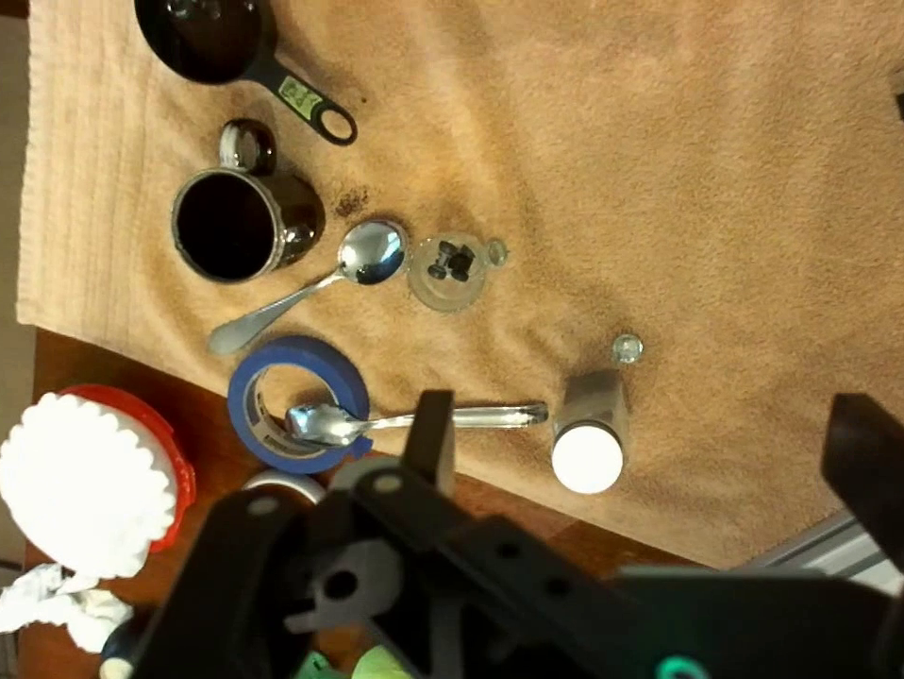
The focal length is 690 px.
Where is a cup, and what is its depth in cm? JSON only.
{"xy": [247, 218], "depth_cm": 46.1}
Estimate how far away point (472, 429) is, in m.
0.538
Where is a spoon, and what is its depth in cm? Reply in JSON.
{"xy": [373, 244], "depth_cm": 48.8}
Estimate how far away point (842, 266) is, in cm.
45.7
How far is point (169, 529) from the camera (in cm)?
55.4
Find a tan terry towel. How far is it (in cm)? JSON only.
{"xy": [662, 138], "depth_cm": 45.5}
